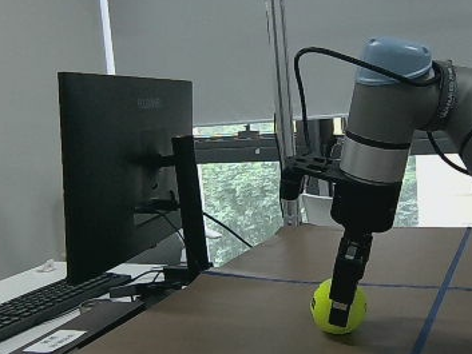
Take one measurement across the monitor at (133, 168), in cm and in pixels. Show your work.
Actual size ~ 31.2 cm
Edge pixels: (130, 76), (137, 254)
Apparent size = sqrt((137 - 130)**2 + (254 - 76)**2) = 178 px
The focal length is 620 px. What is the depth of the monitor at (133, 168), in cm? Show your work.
Depth = focal length * actual size / apparent size = 620 * 31.2 / 178 = 108.7 cm
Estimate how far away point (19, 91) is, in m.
2.217
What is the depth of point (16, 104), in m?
2.207
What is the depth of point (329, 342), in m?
0.723
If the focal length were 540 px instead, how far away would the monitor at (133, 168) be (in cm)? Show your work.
Depth = focal length * actual size / apparent size = 540 * 31.2 / 178 = 94.7 cm
